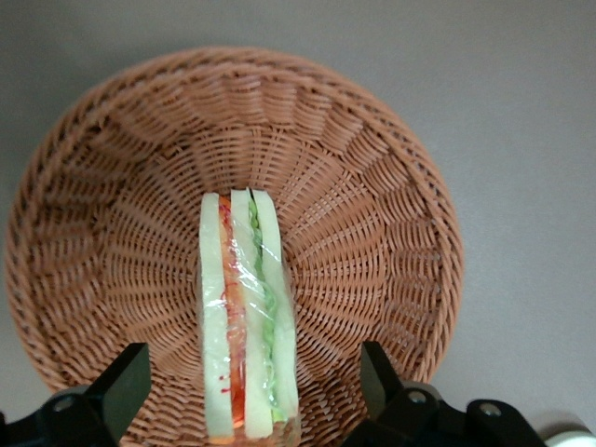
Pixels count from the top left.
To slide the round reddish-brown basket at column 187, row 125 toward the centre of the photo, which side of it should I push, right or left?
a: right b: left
b

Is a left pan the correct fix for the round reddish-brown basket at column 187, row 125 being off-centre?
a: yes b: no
a

